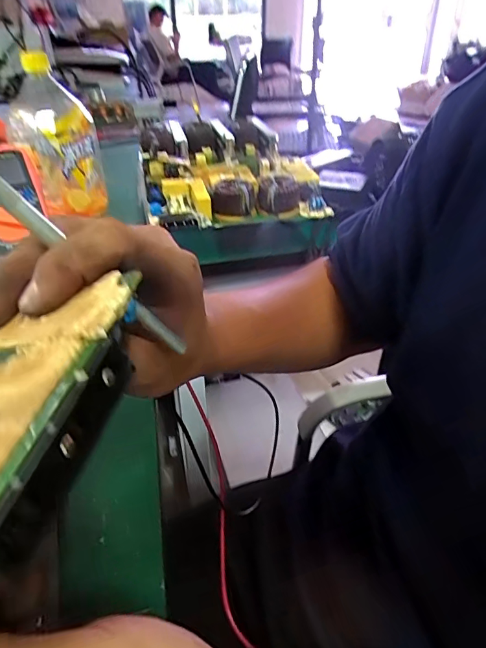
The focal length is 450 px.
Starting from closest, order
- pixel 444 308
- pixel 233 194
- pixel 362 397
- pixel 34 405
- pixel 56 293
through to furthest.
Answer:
pixel 34 405, pixel 56 293, pixel 444 308, pixel 233 194, pixel 362 397

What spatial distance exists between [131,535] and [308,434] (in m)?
0.391

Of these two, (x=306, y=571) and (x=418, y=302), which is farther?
(x=306, y=571)

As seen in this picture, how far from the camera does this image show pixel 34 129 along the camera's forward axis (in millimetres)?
564

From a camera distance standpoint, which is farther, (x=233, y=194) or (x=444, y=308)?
(x=233, y=194)

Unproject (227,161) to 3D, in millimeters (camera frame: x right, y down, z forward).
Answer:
(-24, -242, 677)

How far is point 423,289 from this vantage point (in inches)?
11.23

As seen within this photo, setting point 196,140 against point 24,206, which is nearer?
point 24,206

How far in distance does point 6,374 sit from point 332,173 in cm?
62.5

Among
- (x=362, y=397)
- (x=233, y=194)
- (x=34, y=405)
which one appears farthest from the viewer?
(x=362, y=397)

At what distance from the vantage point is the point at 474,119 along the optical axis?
9.31 inches

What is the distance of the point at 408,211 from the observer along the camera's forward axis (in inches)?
11.08

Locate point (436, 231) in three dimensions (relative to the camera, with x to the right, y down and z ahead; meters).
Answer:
(0.113, -0.054, 0.266)

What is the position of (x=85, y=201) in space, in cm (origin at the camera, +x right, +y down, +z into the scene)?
(-20.8, -16.1, 59.9)

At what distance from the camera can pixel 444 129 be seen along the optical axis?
0.847ft

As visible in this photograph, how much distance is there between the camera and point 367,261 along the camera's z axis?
342mm

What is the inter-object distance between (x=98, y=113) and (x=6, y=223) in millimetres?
1025

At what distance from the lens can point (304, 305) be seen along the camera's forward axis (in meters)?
0.376

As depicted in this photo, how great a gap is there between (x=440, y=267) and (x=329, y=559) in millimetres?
274

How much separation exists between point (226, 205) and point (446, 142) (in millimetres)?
285

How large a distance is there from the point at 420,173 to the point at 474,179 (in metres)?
0.035

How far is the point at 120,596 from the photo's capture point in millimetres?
224

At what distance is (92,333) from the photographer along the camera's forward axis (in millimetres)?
144
